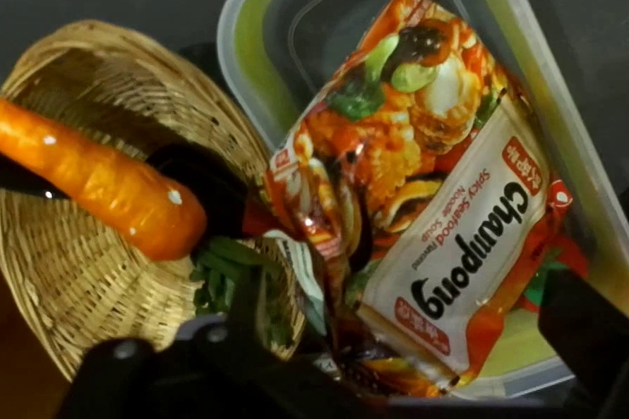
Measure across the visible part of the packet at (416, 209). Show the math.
Real span ~ 13.7 cm
Edge pixels: (327, 324), (516, 83)
Apparent span = sqrt((516 - 327)**2 + (324 - 83)**2) = 306 px
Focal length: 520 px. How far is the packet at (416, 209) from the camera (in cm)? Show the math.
Distance = focal length * real span / apparent span = 520 * 13.7 / 306 = 23.3 cm
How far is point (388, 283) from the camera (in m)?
0.213
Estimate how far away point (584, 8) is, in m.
0.249
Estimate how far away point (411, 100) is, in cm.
21.1
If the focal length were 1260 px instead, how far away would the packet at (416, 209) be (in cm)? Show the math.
Distance = focal length * real span / apparent span = 1260 * 13.7 / 306 = 56.4 cm
